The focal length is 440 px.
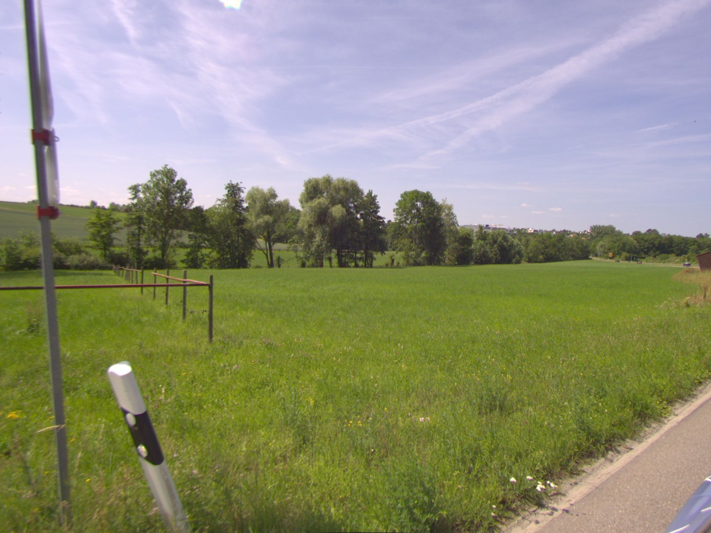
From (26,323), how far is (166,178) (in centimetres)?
6870

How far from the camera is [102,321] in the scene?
10.1 m

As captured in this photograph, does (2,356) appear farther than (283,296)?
No

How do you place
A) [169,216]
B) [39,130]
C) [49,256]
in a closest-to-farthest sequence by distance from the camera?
[39,130]
[49,256]
[169,216]

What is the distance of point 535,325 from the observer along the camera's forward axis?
1025 centimetres

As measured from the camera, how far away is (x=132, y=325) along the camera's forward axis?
10006mm

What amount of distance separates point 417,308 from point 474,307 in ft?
9.31

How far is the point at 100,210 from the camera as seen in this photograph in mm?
68302

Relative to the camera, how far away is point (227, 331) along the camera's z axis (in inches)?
368

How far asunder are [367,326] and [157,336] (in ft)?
15.3

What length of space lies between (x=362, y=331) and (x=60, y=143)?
723cm

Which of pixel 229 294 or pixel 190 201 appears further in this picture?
pixel 190 201

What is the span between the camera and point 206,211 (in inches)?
3049

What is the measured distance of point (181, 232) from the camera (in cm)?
7710

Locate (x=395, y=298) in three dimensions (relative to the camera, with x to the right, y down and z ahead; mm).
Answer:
(1693, 1269, 18371)

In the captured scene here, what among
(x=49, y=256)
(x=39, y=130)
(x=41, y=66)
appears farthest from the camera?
(x=49, y=256)

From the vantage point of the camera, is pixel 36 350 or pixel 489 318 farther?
pixel 489 318

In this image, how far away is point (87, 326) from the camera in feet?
30.8

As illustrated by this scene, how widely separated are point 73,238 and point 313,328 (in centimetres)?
7271

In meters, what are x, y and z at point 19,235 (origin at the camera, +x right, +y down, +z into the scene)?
(-49.94, -4.50, 66.82)

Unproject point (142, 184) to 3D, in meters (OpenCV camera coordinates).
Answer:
(-34.48, -12.81, 72.20)

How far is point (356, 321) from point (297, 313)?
2797 millimetres

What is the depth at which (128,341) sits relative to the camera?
7915 millimetres
